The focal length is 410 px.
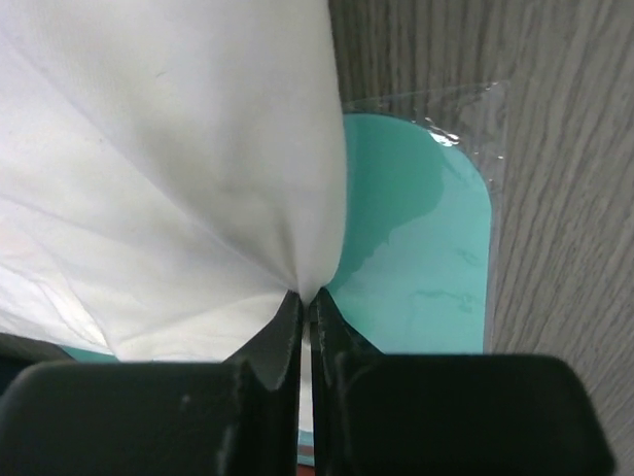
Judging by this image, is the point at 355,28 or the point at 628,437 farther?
the point at 628,437

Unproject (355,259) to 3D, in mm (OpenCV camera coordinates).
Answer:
(13, 7, 133)

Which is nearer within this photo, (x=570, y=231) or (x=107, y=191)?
(x=570, y=231)

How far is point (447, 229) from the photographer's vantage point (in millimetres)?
116

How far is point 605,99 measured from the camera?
3.21 inches

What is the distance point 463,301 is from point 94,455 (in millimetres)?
126

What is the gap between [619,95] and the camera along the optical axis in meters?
0.08

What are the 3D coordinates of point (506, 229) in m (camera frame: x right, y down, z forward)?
(0.053, -0.002, 0.111)

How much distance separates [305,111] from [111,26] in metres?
0.05

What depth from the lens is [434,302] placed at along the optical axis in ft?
0.46

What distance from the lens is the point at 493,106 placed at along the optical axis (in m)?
0.09

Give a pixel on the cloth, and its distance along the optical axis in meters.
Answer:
(174, 169), 0.116 meters

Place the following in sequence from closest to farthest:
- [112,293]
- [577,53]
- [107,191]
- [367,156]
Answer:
[577,53]
[367,156]
[107,191]
[112,293]

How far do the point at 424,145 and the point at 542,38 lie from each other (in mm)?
32

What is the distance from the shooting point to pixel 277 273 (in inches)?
5.46

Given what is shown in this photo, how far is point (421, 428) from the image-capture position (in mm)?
31

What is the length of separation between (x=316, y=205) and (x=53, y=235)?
10.4 centimetres

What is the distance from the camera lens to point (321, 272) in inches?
5.30
